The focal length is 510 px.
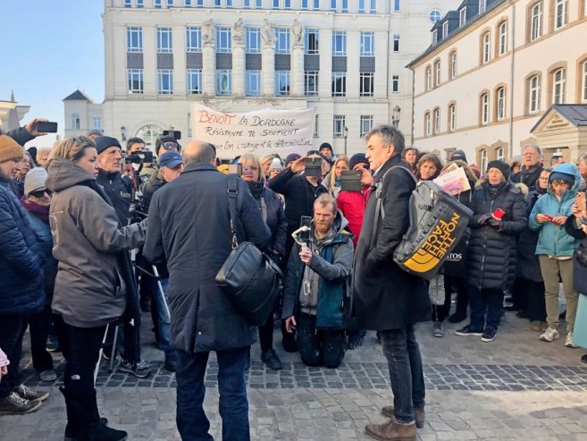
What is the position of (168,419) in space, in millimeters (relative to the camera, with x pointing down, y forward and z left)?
(1543, 3970, 973)

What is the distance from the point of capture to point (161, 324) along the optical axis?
5.17 meters

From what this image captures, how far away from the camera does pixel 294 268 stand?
5311 mm

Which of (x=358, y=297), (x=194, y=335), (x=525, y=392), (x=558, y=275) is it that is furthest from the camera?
(x=558, y=275)

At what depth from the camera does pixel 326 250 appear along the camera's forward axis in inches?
206

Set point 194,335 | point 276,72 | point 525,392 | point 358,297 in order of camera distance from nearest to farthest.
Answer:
point 194,335 < point 358,297 < point 525,392 < point 276,72

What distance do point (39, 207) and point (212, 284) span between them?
7.80ft

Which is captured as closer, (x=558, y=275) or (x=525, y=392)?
(x=525, y=392)

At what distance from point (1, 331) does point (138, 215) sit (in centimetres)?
177

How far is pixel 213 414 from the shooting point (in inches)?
161

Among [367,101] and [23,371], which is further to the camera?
[367,101]

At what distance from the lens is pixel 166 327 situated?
5.14 m

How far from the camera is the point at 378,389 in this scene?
462 centimetres

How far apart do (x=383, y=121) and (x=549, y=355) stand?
136 ft

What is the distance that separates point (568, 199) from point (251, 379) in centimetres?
415

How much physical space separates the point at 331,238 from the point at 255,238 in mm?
1951

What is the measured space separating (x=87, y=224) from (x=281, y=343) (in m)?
3.16

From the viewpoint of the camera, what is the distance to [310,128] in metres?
12.2

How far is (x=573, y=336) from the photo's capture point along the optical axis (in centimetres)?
567

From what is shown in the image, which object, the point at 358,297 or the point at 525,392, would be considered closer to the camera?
the point at 358,297

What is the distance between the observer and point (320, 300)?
5186 millimetres

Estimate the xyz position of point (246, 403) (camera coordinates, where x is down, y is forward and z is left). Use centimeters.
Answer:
(117, 327, 30)

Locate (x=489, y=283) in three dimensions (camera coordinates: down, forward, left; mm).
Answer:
(740, 6151, -2314)
